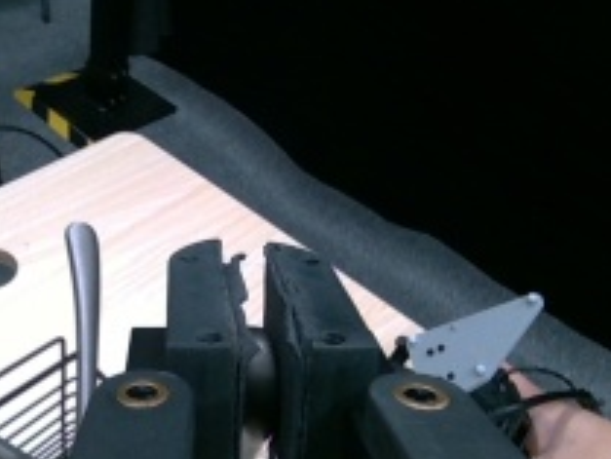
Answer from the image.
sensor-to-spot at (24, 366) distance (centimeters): 45.3
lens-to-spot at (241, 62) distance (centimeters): 164.7
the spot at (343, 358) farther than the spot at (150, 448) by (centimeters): 2.0
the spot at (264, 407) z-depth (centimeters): 9.2
